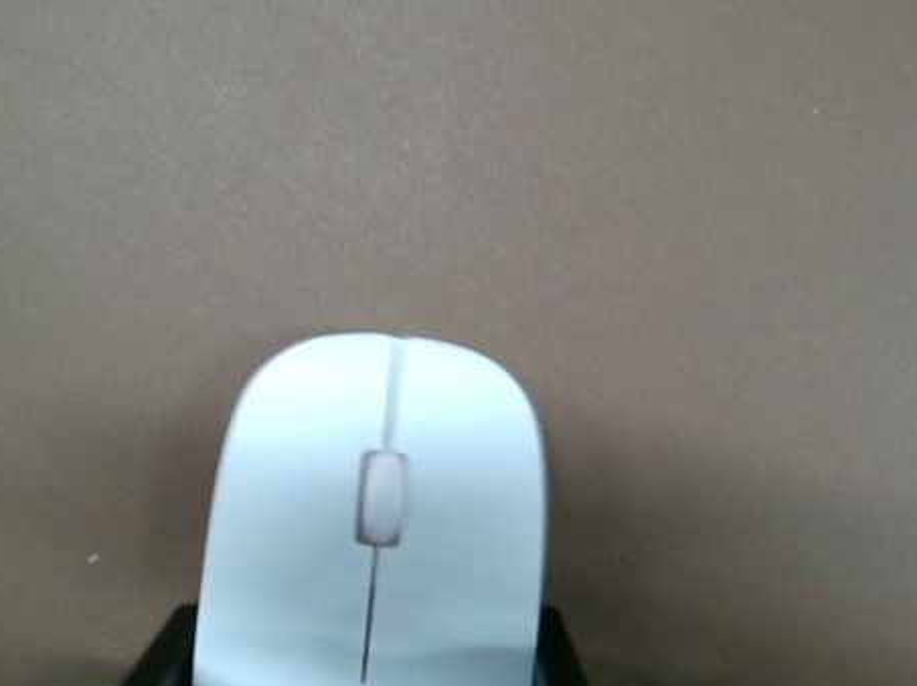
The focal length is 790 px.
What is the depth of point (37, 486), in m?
0.154
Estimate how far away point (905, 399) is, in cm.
15.3
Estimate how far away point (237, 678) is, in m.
0.129
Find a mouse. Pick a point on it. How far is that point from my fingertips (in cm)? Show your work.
Where the fingertips would meet: at (366, 645), depth: about 16.4 cm
Mouse: at (365, 638), depth: about 13.0 cm
Ahead = object depth - fingertip depth = 13.0 - 16.4 = -3.4 cm
Right of the fingertips: about 0.2 cm
Down from the fingertips: about -1.4 cm
Straight-line distance = sqrt(ahead^2 + right^2 + down^2) = sqrt((-3.4)^2 + 0.2^2 + (-1.4)^2) = 3.7 cm
